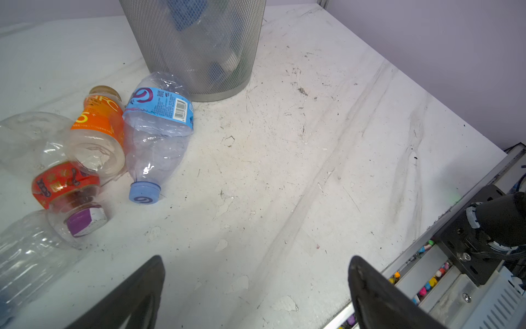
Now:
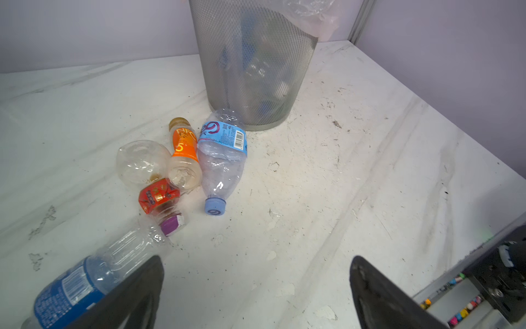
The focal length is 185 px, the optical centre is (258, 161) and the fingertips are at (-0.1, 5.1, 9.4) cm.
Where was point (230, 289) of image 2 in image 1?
[166, 292]
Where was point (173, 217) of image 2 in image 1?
[83, 210]
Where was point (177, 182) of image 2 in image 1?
[90, 165]
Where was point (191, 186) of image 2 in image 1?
[114, 169]
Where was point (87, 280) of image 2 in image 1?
out of view
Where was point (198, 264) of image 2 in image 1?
[125, 267]
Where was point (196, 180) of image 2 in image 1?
[117, 161]
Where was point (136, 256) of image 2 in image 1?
[33, 266]
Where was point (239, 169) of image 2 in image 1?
[181, 145]
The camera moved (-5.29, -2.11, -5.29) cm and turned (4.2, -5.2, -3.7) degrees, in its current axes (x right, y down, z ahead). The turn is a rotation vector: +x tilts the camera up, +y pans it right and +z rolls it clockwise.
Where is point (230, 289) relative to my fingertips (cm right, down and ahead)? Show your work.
Same point in image 1: (166, 292)
Lens distortion: small
With the camera's turn undone = (166, 292) rotated by (-4.2, 5.2, 3.7) degrees = (173, 301)
Shift in x = 173 - 230 = -57 px
Pixels from centre = 173 - 258 = -85 px
Depth = (focal length * move right - pixels from centre * move ahead) / shift = (185 * (-5.29) - (-85) * (-5.29)) / (-57) = (-978.65 - 449.65) / (-57) = -1428.3 / (-57) = 25.1 cm
Right of the camera ~ -3.7 cm
Down from the camera ~ 16.2 cm
From the fingertips = (right, down, depth) - fingertips = (-3.7, 16.2, 25.1) - (-0.1, 5.1, 9.4) = (-3.6, 11.1, 15.7) cm
Would the fingertips close on that exact spot? no
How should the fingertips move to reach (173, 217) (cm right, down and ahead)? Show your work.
Same point in image 1: (83, 210)
Lens distortion: small
With the camera's turn undone = (83, 210) rotated by (-4.2, 5.2, 3.7) degrees = (107, 210)
Shift in x = 107 - 173 = -66 px
Pixels from centre = 107 - 258 = -151 px
Depth = (focal length * move right - pixels from centre * move ahead) / shift = (185 * (-5.29) - (-151) * (-5.29)) / (-66) = (-978.65 - 798.79) / (-66) = -1777.44 / (-66) = 26.9 cm
Right of the camera ~ -12.4 cm
Down from the camera ~ 7.5 cm
From the fingertips = (right, down, depth) - fingertips = (-12.4, 7.5, 26.9) - (-0.1, 5.1, 9.4) = (-12.3, 2.4, 17.5) cm
Would the fingertips close on that exact spot? no
